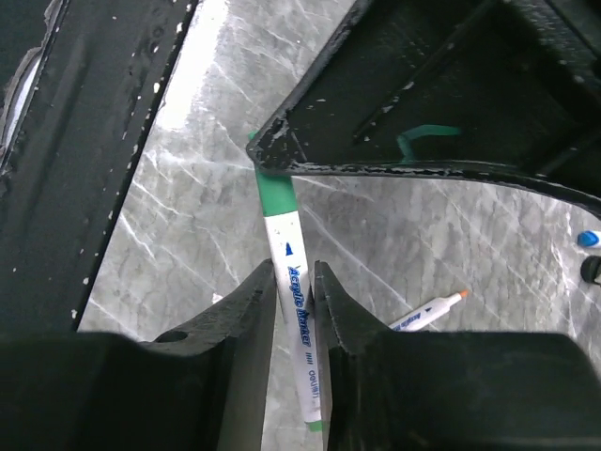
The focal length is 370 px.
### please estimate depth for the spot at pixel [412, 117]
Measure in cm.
9.9

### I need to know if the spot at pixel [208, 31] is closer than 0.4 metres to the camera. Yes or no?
yes

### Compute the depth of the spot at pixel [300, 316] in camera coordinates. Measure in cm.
13.8

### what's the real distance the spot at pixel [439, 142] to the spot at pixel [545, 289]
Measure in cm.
25.2

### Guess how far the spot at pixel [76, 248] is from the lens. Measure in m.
0.213

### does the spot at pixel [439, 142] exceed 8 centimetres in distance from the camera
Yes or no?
yes

